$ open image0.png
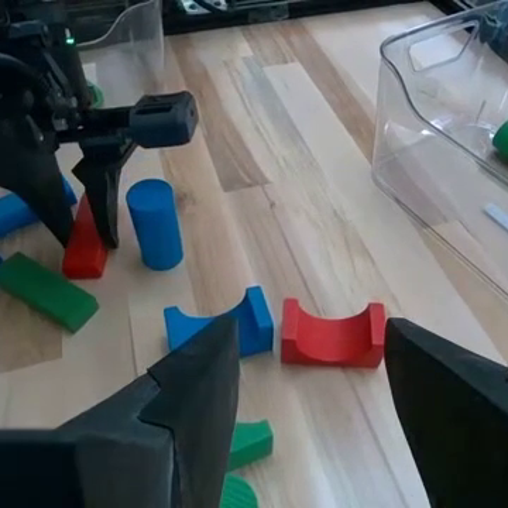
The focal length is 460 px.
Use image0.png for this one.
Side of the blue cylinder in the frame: left.
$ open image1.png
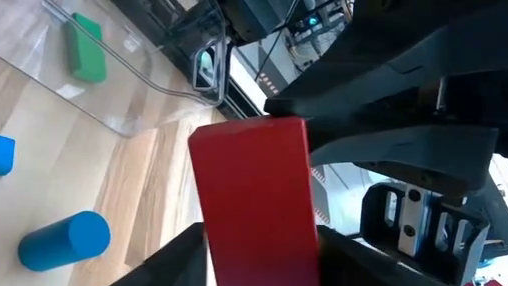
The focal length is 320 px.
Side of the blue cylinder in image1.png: left.
